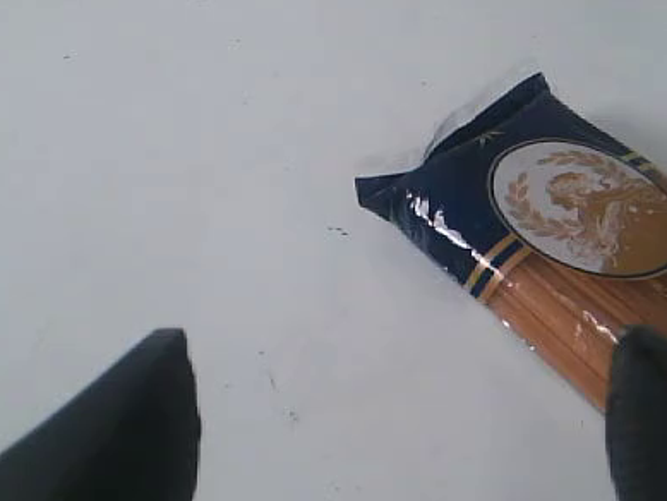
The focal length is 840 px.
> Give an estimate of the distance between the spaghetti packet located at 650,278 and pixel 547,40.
about 174 mm
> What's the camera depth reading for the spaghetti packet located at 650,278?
about 254 mm
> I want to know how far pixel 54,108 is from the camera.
about 418 mm
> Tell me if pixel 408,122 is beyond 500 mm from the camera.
no
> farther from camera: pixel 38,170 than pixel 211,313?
yes
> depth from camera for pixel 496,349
about 280 mm
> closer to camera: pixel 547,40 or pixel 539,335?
pixel 539,335
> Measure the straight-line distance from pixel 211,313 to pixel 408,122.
about 121 mm
